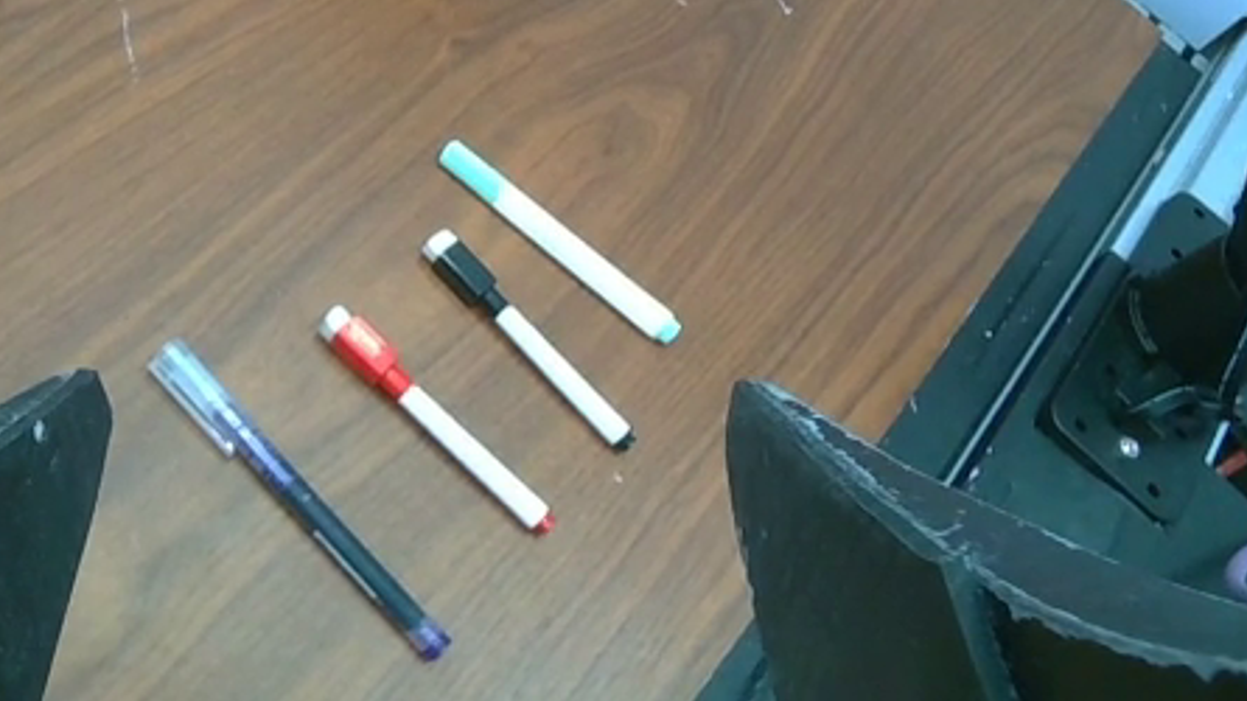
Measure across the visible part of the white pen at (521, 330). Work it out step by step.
True size ≈ 11.1 cm
Edges: (430, 239), (632, 441)
Size in the image = sqrt((632 - 430)^2 + (441 - 239)^2) = 286 px
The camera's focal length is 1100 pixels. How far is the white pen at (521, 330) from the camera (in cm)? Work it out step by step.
Depth = focal length * true size / size in the image = 1100 * 11.1 / 286 = 42.7 cm
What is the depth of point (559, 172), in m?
0.482
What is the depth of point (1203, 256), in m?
0.487
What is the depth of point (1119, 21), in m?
0.673
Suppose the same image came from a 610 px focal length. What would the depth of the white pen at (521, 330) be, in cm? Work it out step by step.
Depth = focal length * true size / size in the image = 610 * 11.1 / 286 = 23.7 cm
